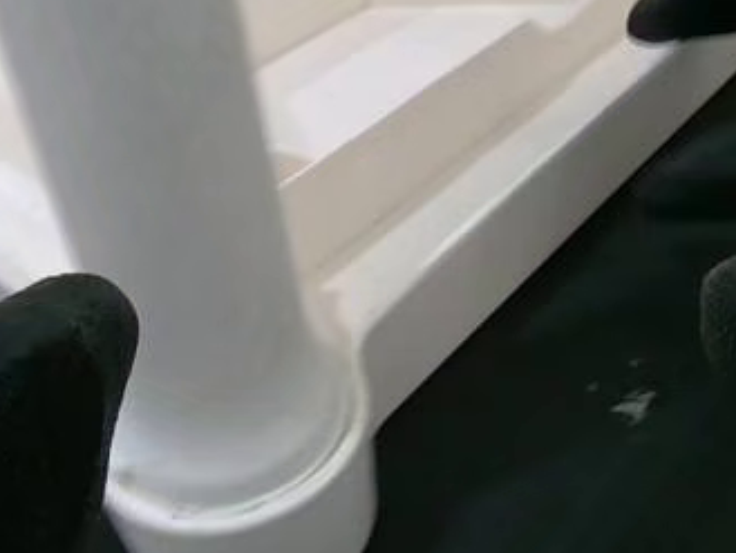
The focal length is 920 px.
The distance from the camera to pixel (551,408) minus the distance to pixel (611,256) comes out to -3.7cm.
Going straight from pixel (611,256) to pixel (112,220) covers 16.2cm.
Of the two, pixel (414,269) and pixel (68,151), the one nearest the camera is pixel (68,151).
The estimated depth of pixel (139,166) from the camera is 14.2cm.
